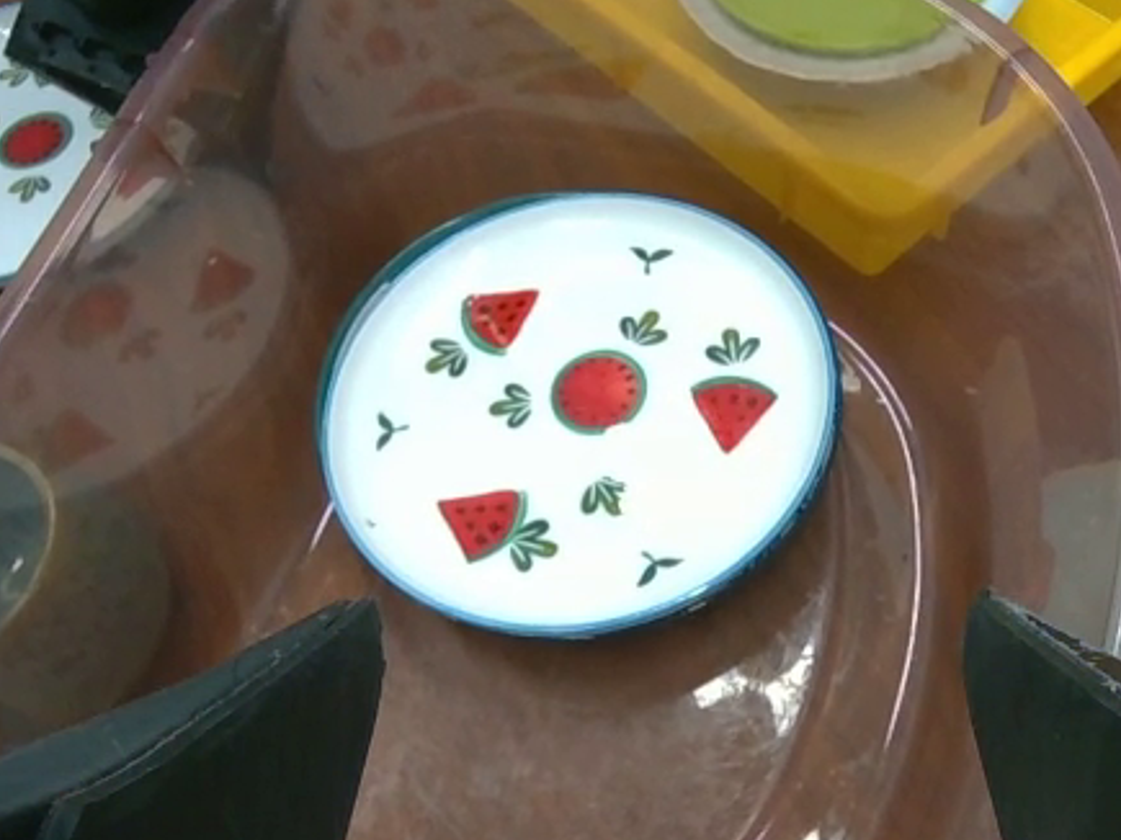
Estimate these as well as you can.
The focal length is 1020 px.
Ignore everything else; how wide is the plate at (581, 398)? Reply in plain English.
In reality, the plate at (581, 398) is 20.8 cm wide.
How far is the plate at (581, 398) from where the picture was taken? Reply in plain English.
Seen from the camera, the plate at (581, 398) lies at a depth of 40.8 cm.
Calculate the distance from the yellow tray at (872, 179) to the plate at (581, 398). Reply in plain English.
Between the yellow tray at (872, 179) and the plate at (581, 398), the distance is 14.6 cm.
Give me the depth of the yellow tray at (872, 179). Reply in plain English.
From where the picture was taken, the yellow tray at (872, 179) is about 40.4 cm away.
